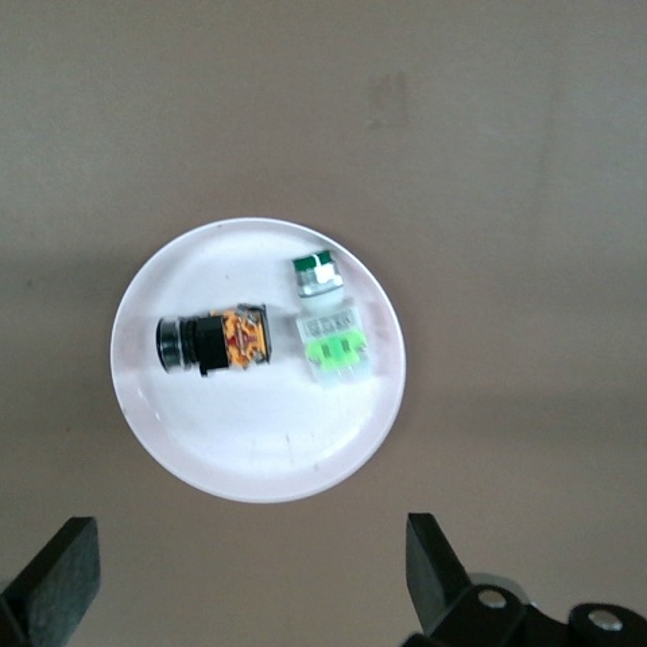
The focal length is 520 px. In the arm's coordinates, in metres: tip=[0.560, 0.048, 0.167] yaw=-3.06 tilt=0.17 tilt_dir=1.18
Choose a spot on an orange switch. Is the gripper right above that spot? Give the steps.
Orange switch: pixel (213, 341)
Where the gripper would land: (293, 359)
Error right in the image ≈ -0.046 m
Error up in the image ≈ 0.020 m
Image right, in the arm's axes = (cos(yaw), sin(yaw)) = (cos(-3.06), sin(-3.06)) = (-0.997, -0.082)
Image up, in the arm's axes = (-sin(yaw), cos(yaw)) = (0.082, -0.997)
Move = error right × image right + error up × image up = -0.046 × (-0.997, -0.082) + 0.020 × (0.082, -0.997) = (0.048, -0.016) m
Target = tip + move = (0.560, 0.048) + (0.048, -0.016) = (0.608, 0.032) m
Length of the move = √(0.048² + (-0.016)²) = 0.051 m
Lined up (within 0.02 m)? 0.051 ≥ 0.02, so no
